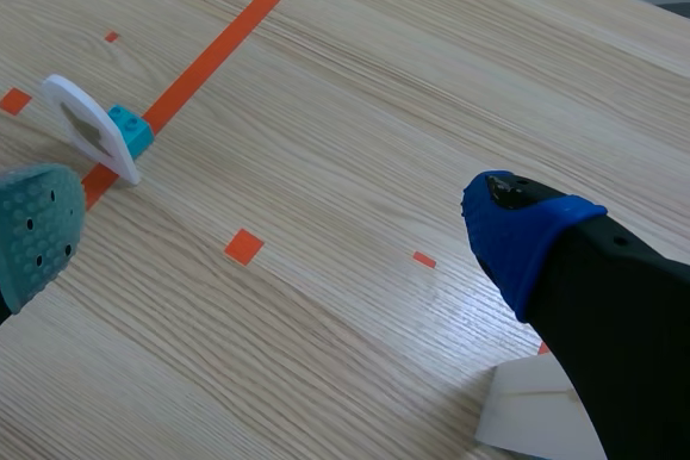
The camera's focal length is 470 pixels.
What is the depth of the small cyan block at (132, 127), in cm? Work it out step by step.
True size ≈ 3.3 cm
Opposite edges: (122, 108), (144, 148)
Apparent size = √((144 − 122)² + (148 − 108)²) = 46 px
Distance from the camera = focal length × true size / apparent size = 470 × 3.3 / 46 = 33.7 cm
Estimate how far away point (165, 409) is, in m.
0.264
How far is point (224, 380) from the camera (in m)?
0.273
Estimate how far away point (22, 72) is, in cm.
36.4
